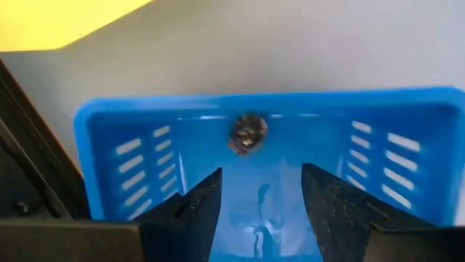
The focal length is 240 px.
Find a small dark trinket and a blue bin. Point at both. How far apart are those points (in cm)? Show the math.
Small dark trinket: at (249, 130), depth ~ 11.3 cm
Blue bin: at (381, 137), depth ~ 9.1 cm
Difference across the image ~ 5.0 cm
Depth difference = 11.3 - 9.1 = 2.2 cm
Distance = sqrt(difference across the image**2 + depth difference**2) = sqrt(5.0**2 + 2.2**2) = 5.5 cm
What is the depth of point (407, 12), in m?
0.108
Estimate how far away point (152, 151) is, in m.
0.106
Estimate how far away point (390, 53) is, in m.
0.113
